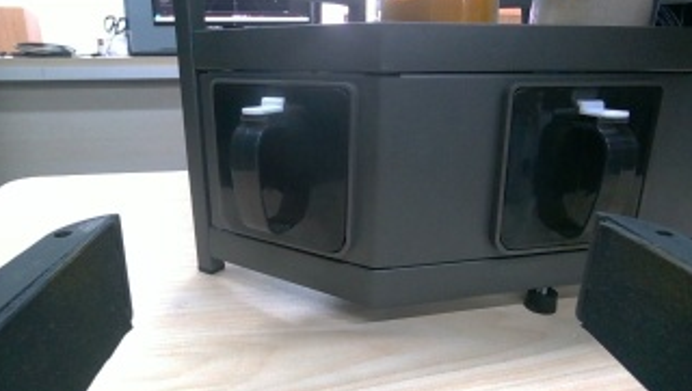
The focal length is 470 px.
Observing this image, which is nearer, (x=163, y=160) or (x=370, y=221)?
(x=370, y=221)

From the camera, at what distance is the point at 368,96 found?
165mm

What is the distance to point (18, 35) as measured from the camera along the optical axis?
10.629 feet

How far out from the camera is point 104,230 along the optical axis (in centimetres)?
8.0

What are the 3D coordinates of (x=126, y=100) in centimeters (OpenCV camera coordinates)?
(-70.1, -30.5, 144.1)

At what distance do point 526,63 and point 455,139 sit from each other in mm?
39

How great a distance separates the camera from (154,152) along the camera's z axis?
1515 mm

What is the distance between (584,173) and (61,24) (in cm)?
409.9

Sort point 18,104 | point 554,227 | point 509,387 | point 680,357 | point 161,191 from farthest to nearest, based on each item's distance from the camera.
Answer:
point 18,104
point 161,191
point 554,227
point 509,387
point 680,357

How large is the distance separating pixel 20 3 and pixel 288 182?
416.7cm

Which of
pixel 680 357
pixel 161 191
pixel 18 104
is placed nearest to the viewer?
pixel 680 357

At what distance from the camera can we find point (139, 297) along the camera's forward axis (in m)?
0.210

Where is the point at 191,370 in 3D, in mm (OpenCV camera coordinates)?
(-55, 63, 162)

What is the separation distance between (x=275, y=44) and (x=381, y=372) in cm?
12.9

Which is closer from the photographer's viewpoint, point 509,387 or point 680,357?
point 680,357

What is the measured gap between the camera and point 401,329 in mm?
197

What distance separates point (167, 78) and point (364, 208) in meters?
1.455

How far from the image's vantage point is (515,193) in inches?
7.58

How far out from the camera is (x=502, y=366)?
6.98 inches

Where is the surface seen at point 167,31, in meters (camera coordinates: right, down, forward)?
(-0.674, -0.622, 1.718)

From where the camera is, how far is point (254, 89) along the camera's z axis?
187 millimetres

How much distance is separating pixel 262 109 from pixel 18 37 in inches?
159.48

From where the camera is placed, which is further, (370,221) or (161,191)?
(161,191)
